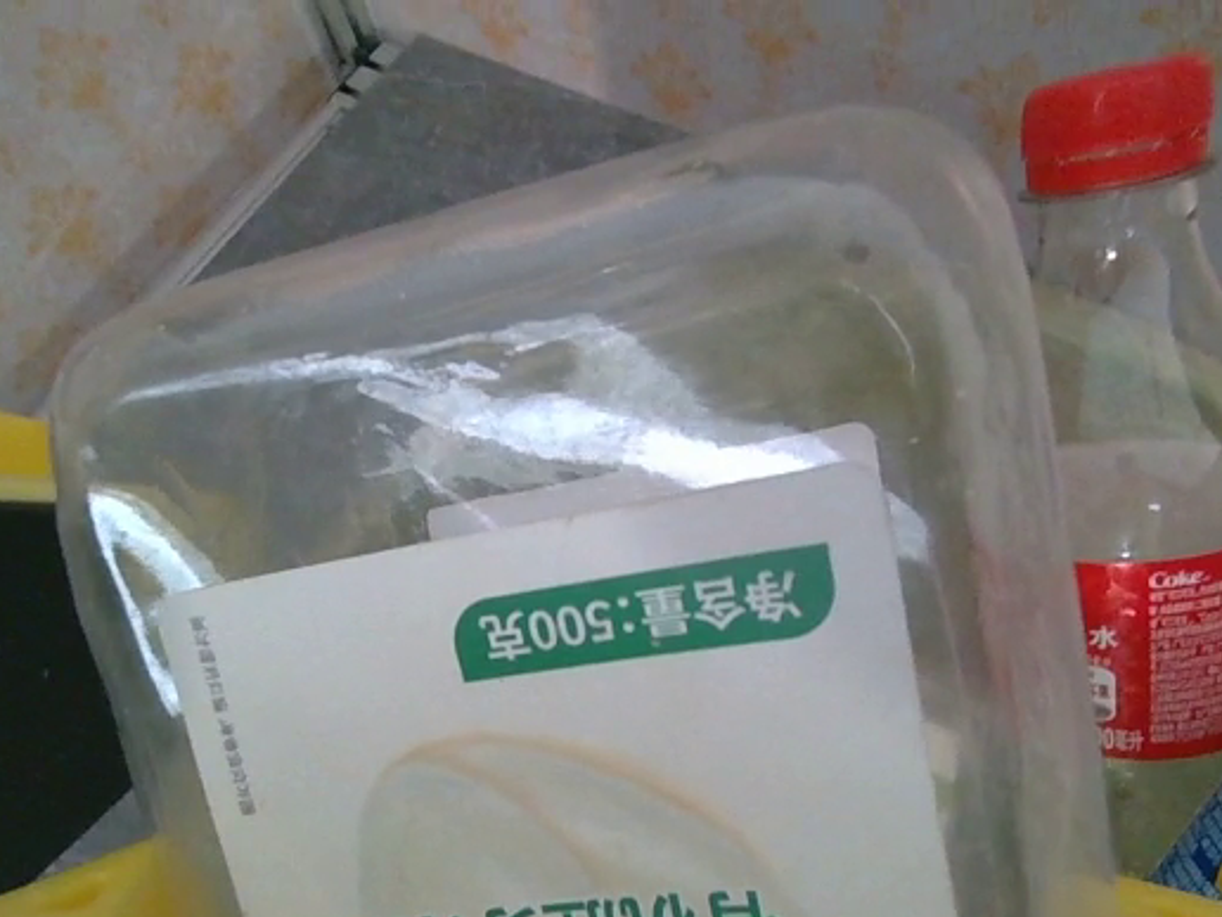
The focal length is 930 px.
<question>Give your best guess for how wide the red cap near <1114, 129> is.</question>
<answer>19 millimetres</answer>
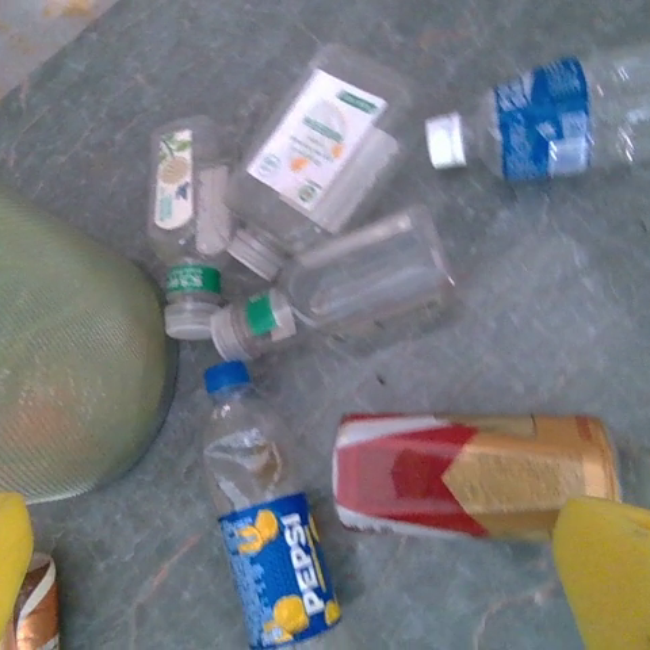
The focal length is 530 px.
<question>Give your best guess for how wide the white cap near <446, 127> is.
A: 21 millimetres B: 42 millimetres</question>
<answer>A</answer>
